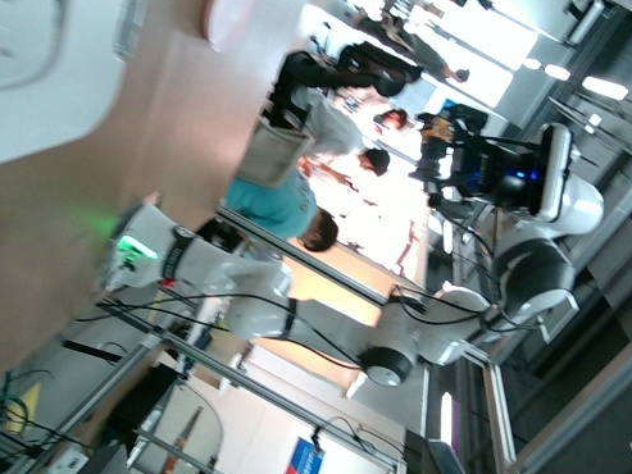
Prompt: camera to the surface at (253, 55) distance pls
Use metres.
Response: 1.340 metres.

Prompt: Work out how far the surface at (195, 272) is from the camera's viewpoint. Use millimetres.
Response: 1099 millimetres.

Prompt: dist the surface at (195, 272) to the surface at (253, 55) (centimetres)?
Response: 61.7 centimetres.

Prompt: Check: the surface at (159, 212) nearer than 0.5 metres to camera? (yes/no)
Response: No.

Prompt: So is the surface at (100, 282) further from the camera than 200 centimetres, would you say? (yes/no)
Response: No.

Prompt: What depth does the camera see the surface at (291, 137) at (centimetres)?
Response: 234.7 centimetres.

